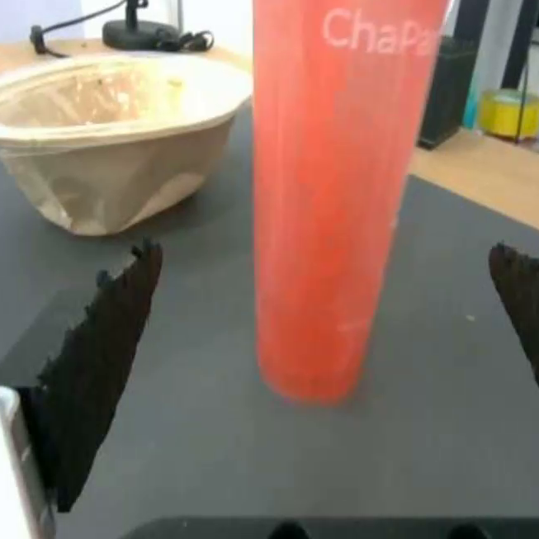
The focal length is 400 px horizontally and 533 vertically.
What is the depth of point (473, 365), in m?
0.213
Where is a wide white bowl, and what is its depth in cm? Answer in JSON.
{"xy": [105, 139], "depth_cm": 22.4}
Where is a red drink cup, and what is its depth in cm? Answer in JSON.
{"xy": [347, 27], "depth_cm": 11.8}
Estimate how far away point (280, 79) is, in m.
0.130
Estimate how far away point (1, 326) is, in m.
0.196
